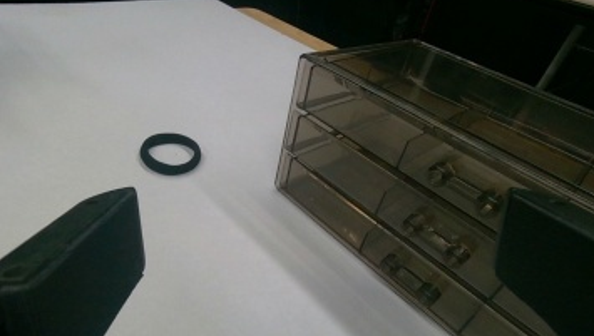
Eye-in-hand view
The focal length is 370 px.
Q1. Pick the farther one: the drawer box at <454, 201> or pixel <91, 32>.
A1. pixel <91, 32>

Q2. In three-dimensional space, how far apart are pixel <415, 142> and pixel <563, 74>? No need to be exact.
A2. 1707 mm

Q3. how far apart the drawer box at <454, 201> and pixel <91, 32>
No need to be exact.
A3. 483 mm

Q4. So how far away from us is pixel <419, 10> in this picture? No need to be exact.
A4. 1887 mm

Q5. Report the depth value at pixel <563, 74>. No need to be exact.
A5. 1505 mm

Q6. How far is pixel <248, 64> beyond pixel <164, 228> as seen from the camera? No need to be exact.
A6. 240 mm

